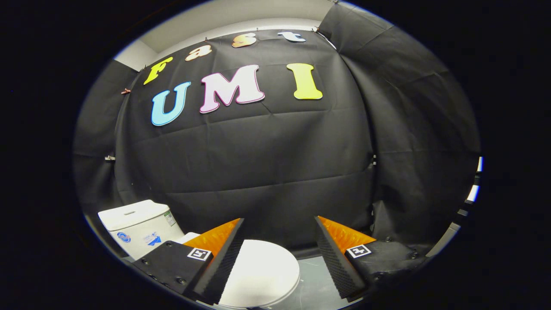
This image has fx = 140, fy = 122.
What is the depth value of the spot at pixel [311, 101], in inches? roughly 26.1 inches
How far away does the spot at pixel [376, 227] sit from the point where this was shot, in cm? roughly 61.9 centimetres
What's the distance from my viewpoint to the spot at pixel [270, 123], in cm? roughly 65.6 centimetres
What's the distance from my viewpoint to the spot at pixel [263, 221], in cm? roughly 67.5 centimetres
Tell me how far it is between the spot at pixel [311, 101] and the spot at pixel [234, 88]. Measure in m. roughly 0.422 metres
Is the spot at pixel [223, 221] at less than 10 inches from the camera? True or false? false
